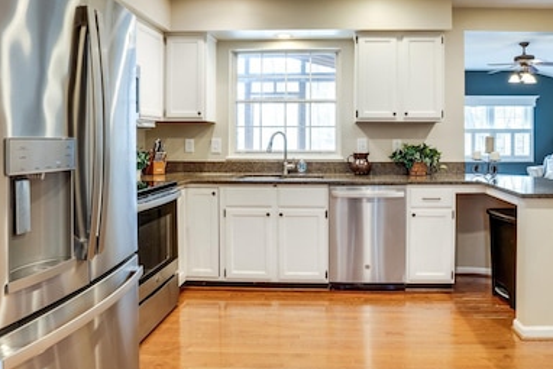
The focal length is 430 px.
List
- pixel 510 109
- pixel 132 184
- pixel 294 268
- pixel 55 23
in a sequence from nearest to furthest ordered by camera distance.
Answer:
pixel 55 23 → pixel 132 184 → pixel 294 268 → pixel 510 109

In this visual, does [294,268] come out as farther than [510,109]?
No

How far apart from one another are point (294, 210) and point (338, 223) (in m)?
0.37

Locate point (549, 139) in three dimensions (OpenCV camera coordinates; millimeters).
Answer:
(5933, -957, 8622)

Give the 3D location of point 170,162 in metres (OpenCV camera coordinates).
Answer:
(-0.99, -0.22, 4.30)

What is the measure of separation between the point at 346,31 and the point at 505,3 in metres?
1.51

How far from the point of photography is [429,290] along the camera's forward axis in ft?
11.5

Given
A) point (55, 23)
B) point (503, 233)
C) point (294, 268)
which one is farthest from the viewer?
point (294, 268)

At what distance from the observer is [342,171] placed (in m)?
4.03

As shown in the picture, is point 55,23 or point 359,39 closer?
point 55,23

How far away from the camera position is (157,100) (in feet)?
12.5

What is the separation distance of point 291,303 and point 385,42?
228 cm

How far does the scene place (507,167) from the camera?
28.8ft

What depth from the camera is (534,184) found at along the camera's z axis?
294 centimetres

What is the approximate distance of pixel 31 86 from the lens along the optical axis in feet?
4.54

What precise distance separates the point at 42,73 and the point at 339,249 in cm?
261

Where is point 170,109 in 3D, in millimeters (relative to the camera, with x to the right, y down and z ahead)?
(-920, -679, 3941)

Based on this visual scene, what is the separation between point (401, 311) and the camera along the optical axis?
10.2 feet

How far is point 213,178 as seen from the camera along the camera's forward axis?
3798mm

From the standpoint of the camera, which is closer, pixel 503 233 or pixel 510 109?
pixel 503 233

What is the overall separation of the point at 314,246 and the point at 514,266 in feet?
4.98

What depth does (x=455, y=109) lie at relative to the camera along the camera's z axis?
12.3 ft

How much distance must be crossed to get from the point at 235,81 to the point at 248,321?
2.25 m
